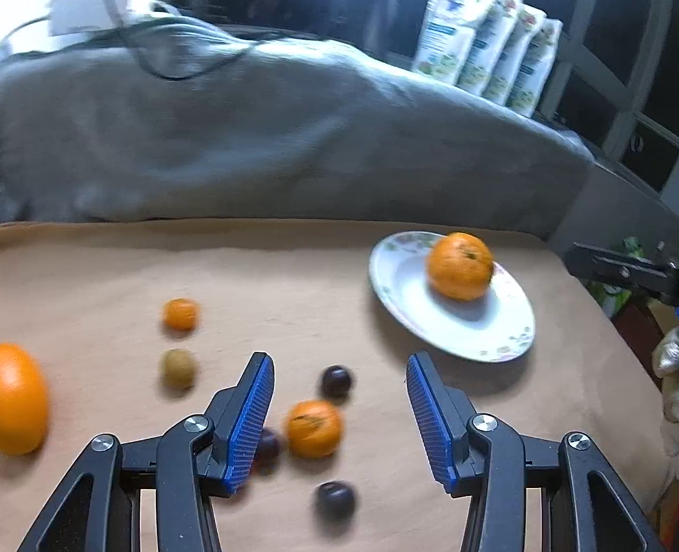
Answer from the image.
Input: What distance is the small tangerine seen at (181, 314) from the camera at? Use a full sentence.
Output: In this image, the depth of the small tangerine seen at (181, 314) is roughly 22.5 centimetres.
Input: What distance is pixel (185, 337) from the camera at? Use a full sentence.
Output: In this image, the depth of pixel (185, 337) is roughly 22.6 centimetres.
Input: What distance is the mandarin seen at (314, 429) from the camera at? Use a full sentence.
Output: In this image, the depth of the mandarin seen at (314, 429) is roughly 17.0 centimetres.
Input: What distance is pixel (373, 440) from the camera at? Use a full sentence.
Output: In this image, the depth of pixel (373, 440) is roughly 19.7 centimetres.
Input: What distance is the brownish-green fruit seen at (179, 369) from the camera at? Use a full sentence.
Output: In this image, the depth of the brownish-green fruit seen at (179, 369) is roughly 19.0 centimetres.
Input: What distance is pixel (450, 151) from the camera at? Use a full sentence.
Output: In this image, the depth of pixel (450, 151) is roughly 33.7 centimetres.
